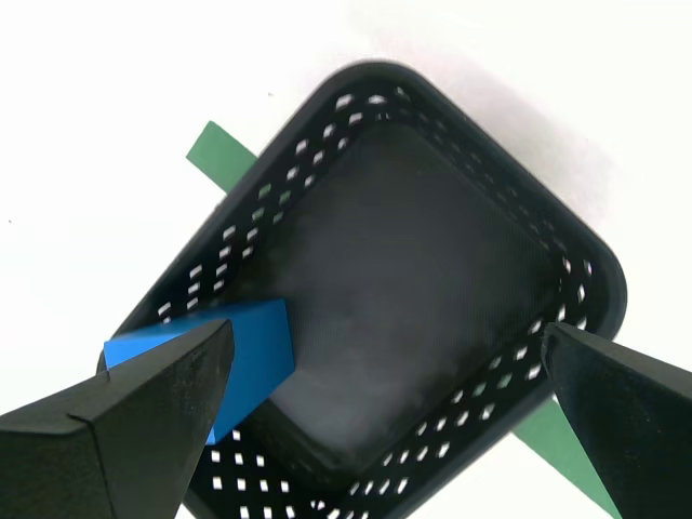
point (8,144) camera range ... 24.7 cm
Euclidean distance point (22,150) to point (384,268) ... 22.6 cm
range to point (255,262) ... 22.0 cm
measured depth of point (384,268) ... 20.8 cm
camera depth of point (360,254) ... 20.9 cm
straight-line distance point (360,254) to point (255,262) ... 5.6 cm
